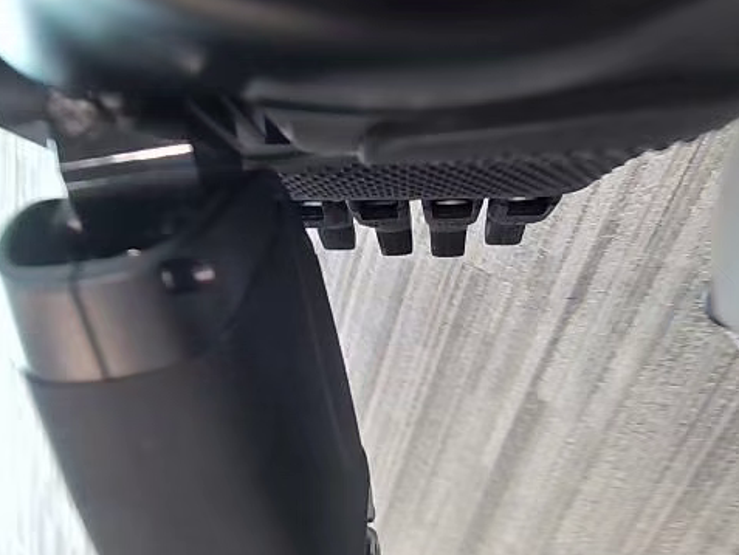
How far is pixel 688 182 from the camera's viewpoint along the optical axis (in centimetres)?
52.7

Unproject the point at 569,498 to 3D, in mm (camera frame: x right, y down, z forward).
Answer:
(284, 314, 627)

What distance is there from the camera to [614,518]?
592 mm

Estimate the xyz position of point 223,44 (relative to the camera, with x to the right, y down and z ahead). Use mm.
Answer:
(-12, -20, 43)

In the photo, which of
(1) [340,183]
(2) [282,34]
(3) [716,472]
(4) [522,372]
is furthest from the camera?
(4) [522,372]

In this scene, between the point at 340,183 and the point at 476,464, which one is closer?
the point at 340,183

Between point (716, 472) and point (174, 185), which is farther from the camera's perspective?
point (716, 472)

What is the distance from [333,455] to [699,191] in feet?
2.00

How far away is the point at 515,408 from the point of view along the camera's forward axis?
0.67 m

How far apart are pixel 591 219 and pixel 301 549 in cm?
62.0

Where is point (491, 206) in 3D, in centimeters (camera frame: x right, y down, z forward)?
(3.2, -1.8, 12.1)

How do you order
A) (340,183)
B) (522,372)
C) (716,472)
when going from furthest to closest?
(522,372)
(716,472)
(340,183)

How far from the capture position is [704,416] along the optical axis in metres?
0.53

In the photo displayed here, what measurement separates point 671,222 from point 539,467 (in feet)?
1.23

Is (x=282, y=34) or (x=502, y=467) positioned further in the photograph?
(x=502, y=467)

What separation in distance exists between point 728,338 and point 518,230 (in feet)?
1.75

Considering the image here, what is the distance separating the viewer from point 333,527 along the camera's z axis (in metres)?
0.06

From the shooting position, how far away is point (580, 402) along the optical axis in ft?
2.00

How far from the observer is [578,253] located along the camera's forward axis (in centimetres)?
60.2

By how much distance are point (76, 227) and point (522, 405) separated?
2.249ft

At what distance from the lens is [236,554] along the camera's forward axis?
0.166ft

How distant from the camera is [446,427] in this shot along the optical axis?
2.419ft

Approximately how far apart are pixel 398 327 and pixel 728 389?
45.7cm
